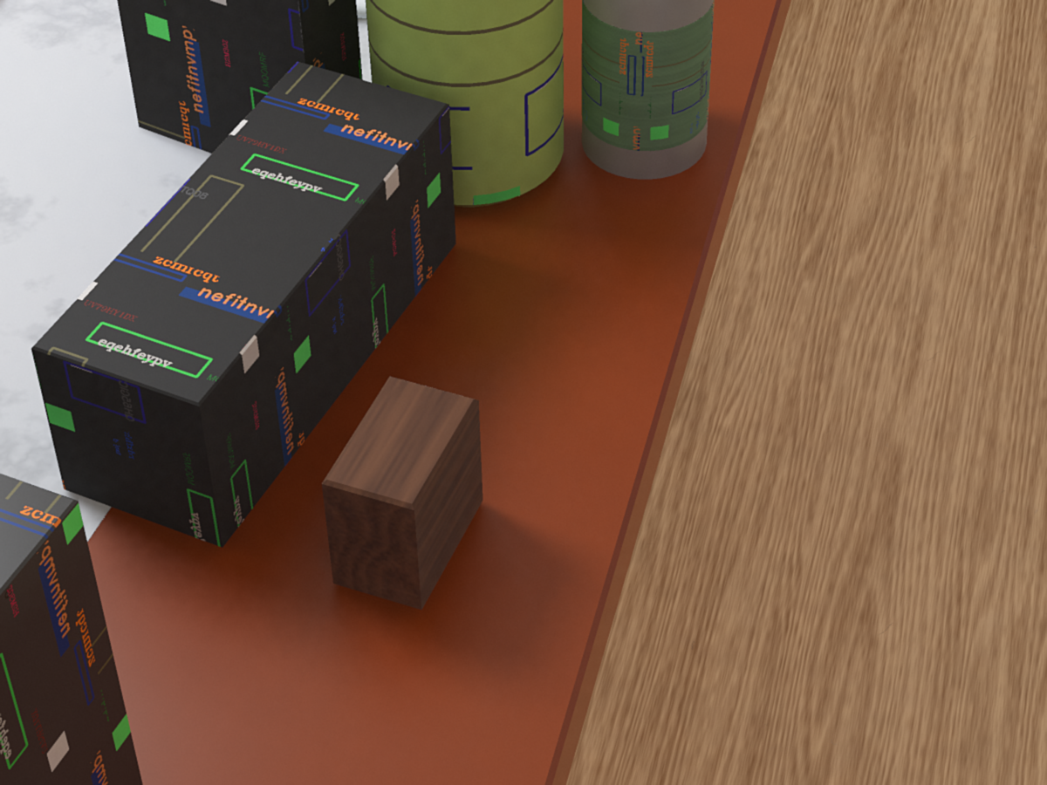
- range to the box at <249, 302>: 77.3 cm
- the block at <404, 492>-pixel <367, 58> closer to camera: the block at <404, 492>
- pixel <470, 444>/pixel <141, 20> closer to camera: pixel <470, 444>
- depth of pixel <420, 43>: 86.1 cm
- range offset pixel <362, 51> behind pixel <369, 442>: 25.2 cm
- sensor-to-pixel <130, 631> distance: 76.1 cm
